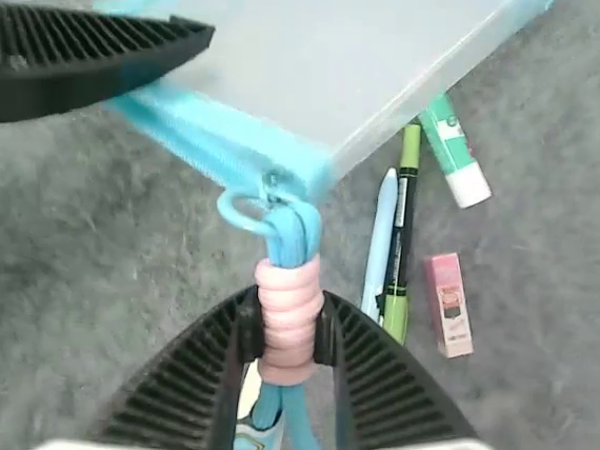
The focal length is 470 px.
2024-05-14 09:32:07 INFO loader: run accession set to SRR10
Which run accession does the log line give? The run accession in the log line is SRR10.
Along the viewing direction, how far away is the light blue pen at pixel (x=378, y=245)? 27.2 centimetres from the camera.
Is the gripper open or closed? Closed on a pink-wrapped strap
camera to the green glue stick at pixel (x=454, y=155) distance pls Somewhere near 26.8 centimetres.
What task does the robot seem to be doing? Handling a blue-edged pouch by its strap
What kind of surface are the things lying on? A mottled grey surface
